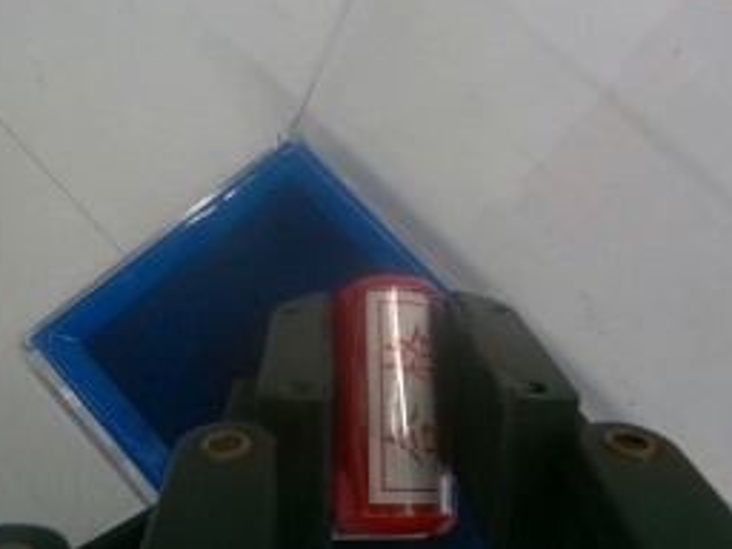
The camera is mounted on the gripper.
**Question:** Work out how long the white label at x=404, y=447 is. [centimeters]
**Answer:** Roughly 3.1 centimeters.

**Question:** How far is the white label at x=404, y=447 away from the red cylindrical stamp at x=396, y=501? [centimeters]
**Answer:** Roughly 0.7 centimeters.

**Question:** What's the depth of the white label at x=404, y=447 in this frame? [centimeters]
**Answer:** Roughly 8.4 centimeters.

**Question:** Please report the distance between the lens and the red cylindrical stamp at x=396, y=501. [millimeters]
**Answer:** Roughly 83 millimeters.

